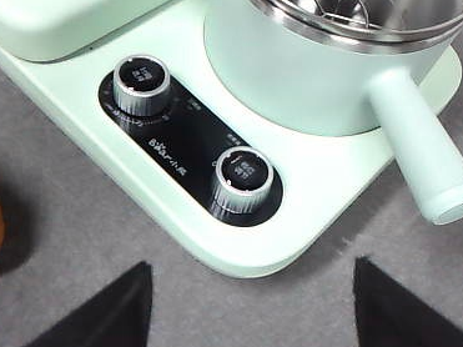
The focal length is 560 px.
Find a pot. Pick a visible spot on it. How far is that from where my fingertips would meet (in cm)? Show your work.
Where the fingertips would meet: at (256, 279), depth ≈ 12.3 cm
Pot: at (330, 21), depth ≈ 28.5 cm
Ahead = object depth − fingertip depth = 28.5 − 12.3 = 16.2 cm
Right of the fingertips ≈ 3.8 cm
Down from the fingertips ≈ -9.2 cm
Straight-line distance = √(ahead² + right² + down²) = √(16.2² + 3.8² + (-9.2)²) = 19.0 cm
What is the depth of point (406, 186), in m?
0.416
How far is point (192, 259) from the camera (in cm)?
35.4
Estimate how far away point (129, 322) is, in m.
0.102
